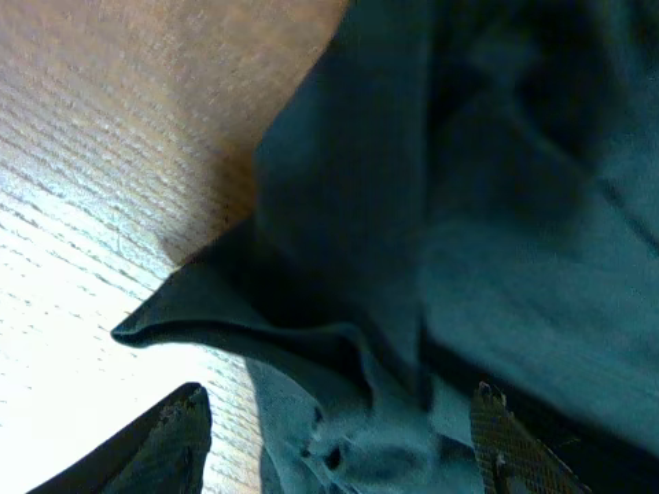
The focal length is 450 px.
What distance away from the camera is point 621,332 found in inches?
6.64

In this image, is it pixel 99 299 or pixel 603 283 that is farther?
pixel 603 283

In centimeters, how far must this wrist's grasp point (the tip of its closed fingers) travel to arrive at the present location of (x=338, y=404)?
1.4

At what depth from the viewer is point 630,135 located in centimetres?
15.0

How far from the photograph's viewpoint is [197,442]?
9.1 centimetres

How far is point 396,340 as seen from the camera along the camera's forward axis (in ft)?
0.40

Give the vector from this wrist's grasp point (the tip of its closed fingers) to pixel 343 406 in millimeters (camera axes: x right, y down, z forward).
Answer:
(2, 5, 14)

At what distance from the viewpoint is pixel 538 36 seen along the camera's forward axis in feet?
0.45

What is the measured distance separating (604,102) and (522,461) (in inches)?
4.96

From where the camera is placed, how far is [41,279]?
0.405 feet

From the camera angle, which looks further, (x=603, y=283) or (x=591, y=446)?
(x=591, y=446)

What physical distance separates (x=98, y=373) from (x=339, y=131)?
100mm

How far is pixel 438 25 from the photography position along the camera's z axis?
0.13 metres

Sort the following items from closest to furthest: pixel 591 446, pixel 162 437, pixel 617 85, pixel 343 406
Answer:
pixel 162 437, pixel 343 406, pixel 617 85, pixel 591 446

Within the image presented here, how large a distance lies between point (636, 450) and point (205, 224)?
20.6cm

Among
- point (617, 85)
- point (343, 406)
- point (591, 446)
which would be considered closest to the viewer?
point (343, 406)

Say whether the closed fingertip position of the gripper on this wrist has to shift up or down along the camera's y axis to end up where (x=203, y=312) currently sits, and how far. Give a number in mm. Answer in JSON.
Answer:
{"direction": "up", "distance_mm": 18}

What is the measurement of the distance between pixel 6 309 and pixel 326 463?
100 mm

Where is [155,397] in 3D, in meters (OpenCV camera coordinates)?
(-0.054, 0.047, 0.139)

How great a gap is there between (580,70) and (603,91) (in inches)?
0.44

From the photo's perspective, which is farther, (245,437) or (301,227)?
(245,437)

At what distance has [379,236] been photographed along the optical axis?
0.11 meters

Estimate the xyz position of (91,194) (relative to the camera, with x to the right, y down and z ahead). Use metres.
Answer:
(-0.064, -0.014, 0.121)

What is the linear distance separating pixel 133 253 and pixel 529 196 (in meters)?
0.13

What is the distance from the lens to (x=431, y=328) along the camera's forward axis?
0.512 feet

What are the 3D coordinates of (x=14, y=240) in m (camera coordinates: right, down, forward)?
(-0.083, -0.002, 0.120)

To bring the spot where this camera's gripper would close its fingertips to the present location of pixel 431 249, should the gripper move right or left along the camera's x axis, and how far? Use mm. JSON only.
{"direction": "right", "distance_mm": 32}
